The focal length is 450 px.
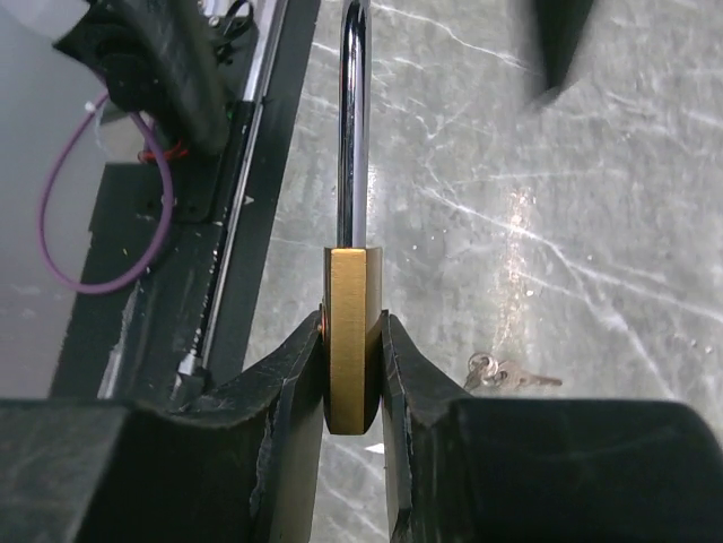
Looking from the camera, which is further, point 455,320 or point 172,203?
point 172,203

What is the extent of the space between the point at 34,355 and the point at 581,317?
0.43 meters

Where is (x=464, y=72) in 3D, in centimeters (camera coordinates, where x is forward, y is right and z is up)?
(36.8, 7.9, 16.3)

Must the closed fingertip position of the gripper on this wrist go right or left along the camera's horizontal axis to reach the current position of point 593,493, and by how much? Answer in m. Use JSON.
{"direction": "right", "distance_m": 0.020}

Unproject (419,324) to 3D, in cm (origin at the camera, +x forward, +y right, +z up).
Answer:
(32.6, 3.7, -4.0)

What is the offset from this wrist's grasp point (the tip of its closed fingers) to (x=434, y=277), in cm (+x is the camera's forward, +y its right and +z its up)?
(18.3, 5.4, 1.2)

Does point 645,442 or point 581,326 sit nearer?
point 645,442

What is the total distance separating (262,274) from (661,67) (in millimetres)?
352

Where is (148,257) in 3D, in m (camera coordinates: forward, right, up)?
(0.359, -0.180, 0.009)

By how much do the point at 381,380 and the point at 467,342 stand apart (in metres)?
0.20

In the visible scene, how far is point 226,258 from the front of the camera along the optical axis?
0.37 m

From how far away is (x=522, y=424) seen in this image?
3.3 centimetres

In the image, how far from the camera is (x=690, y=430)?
32 mm

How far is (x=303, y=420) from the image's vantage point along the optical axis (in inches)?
4.13

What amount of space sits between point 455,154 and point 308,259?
143 mm

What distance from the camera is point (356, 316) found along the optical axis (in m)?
0.12

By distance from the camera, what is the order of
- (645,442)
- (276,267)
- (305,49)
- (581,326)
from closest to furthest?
(645,442) < (581,326) < (276,267) < (305,49)

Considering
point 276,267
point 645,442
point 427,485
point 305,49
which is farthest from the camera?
point 305,49

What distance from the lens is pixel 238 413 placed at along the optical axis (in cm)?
6.8

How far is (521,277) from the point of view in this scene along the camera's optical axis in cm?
32.2

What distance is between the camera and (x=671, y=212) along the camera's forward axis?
1.036 feet

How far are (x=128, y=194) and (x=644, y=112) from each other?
1.403ft

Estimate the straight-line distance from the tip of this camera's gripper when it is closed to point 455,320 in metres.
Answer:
0.19

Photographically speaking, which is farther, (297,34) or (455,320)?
(297,34)

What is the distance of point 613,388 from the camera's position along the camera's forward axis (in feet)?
0.97

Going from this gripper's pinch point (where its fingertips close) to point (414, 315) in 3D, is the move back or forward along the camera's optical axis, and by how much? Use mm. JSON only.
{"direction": "forward", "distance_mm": 179}
